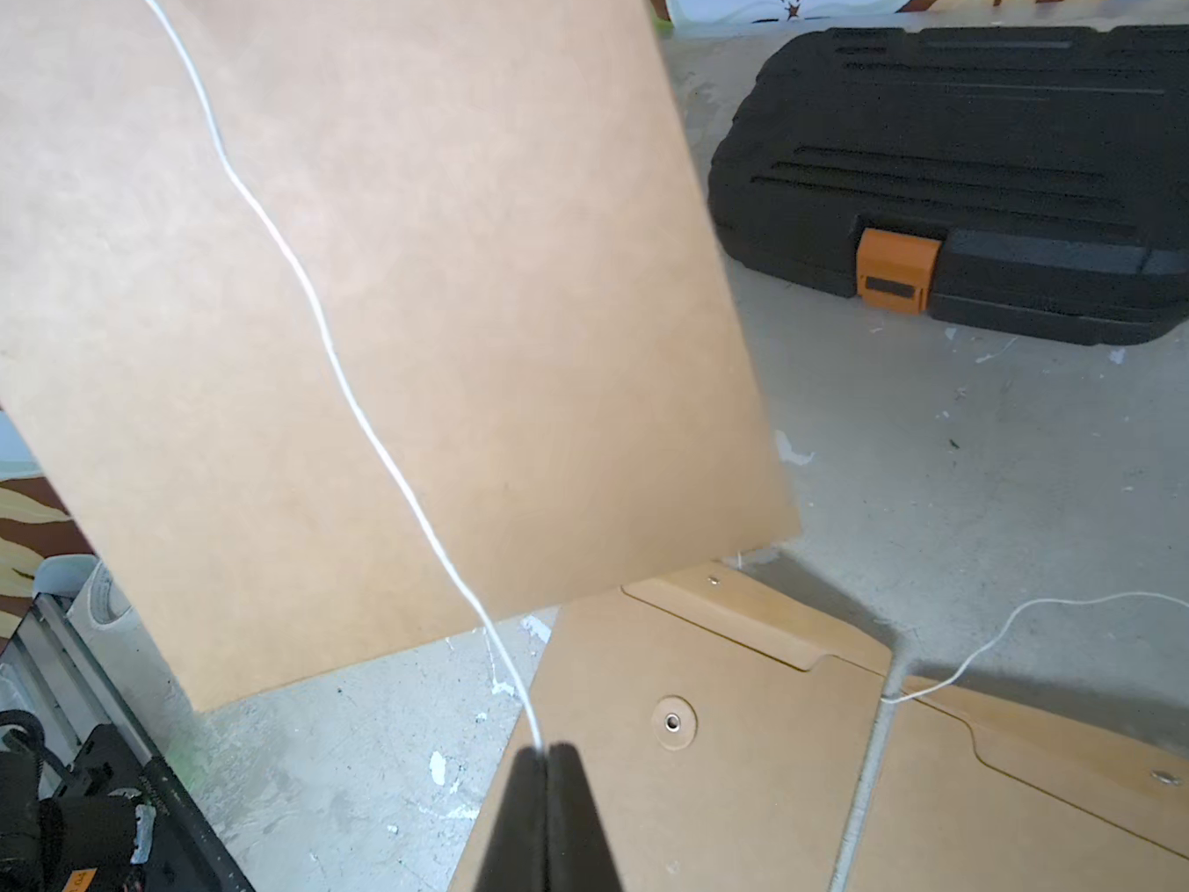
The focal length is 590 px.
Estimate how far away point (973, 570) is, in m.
0.291
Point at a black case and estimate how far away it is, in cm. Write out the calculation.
Position in the image: (1086, 155)
Edges: (1013, 28), (1013, 332)
Span in the image = 332 - 28 = 304 px
Actual span ≈ 15.6 cm
Depth = focal length * actual span / span in the image = 590 * 15.6 / 304 = 30.3 cm
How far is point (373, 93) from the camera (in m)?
0.112
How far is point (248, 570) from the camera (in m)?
0.153
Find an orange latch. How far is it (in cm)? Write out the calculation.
Position in the image: (893, 258)
Edges: (887, 309), (901, 233)
Span in the image = sqrt((901 - 887)^2 + (309 - 233)^2) = 77 px
Actual span ≈ 4.5 cm
Depth = focal length * actual span / span in the image = 590 * 4.5 / 77 = 34.5 cm
